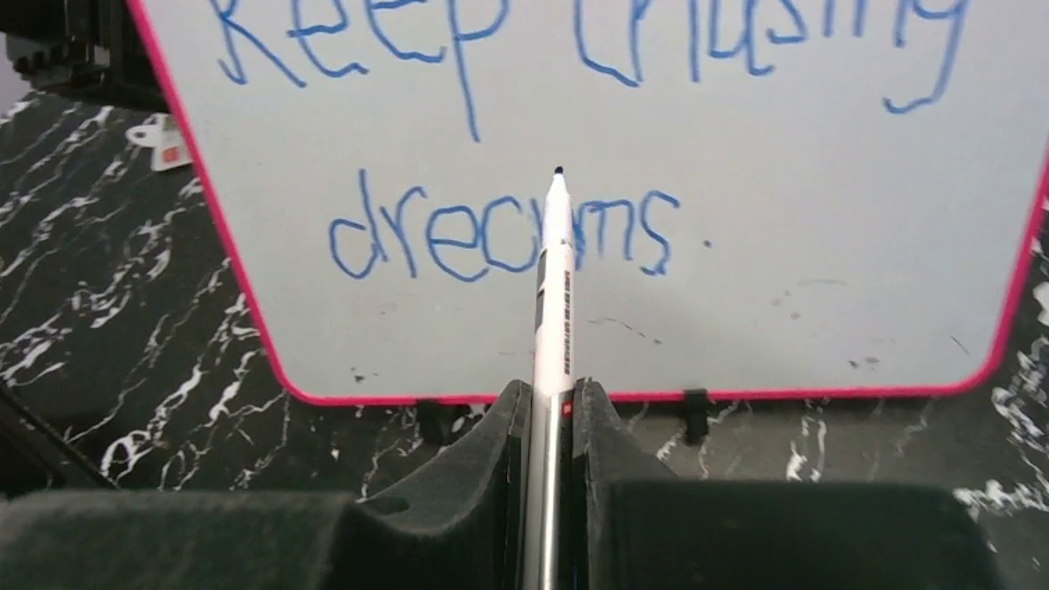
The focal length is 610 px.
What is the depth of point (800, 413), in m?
0.366
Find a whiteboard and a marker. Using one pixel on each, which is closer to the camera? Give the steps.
Whiteboard: at (799, 132), depth: about 27.5 cm
Marker: at (546, 567), depth: about 10.3 cm
Comparison: 10.3 < 27.5
Answer: marker
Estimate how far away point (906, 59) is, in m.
0.256
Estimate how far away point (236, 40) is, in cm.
27.5
